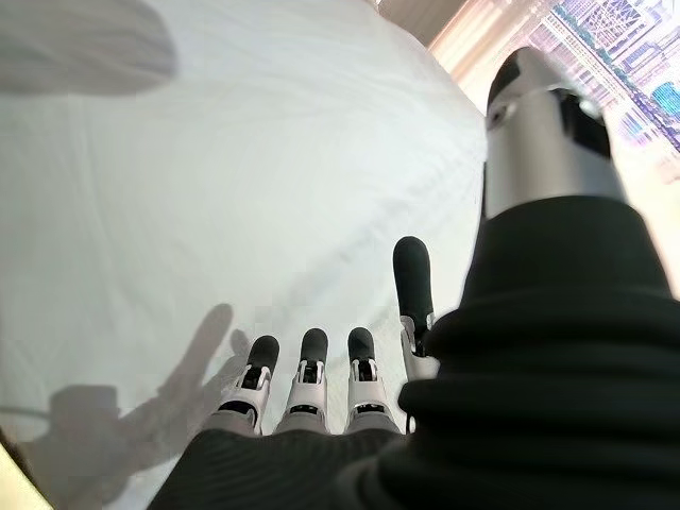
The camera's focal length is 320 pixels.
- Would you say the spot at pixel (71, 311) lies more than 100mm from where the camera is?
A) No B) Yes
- B)
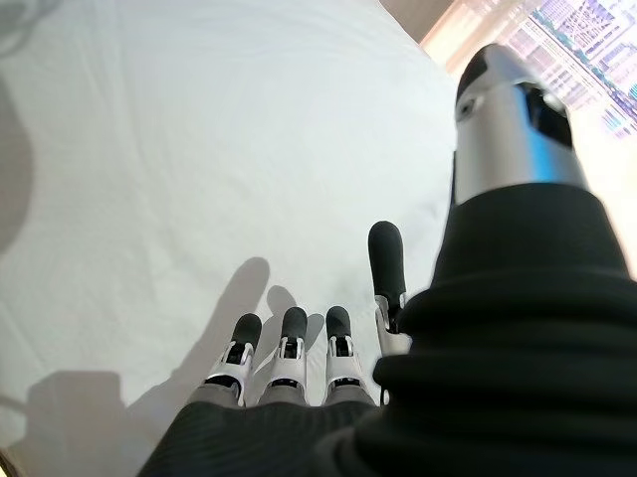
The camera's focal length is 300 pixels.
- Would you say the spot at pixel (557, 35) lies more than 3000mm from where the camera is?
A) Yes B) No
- B)
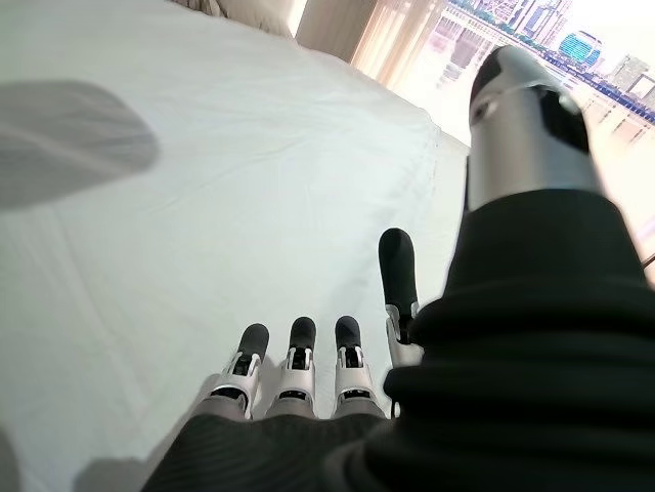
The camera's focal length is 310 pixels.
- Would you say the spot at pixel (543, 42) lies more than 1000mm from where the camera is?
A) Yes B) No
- A)
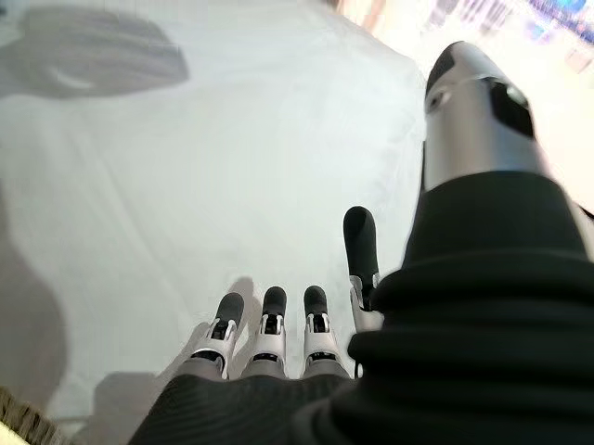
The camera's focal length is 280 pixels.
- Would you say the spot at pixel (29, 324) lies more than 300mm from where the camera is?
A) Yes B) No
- B)
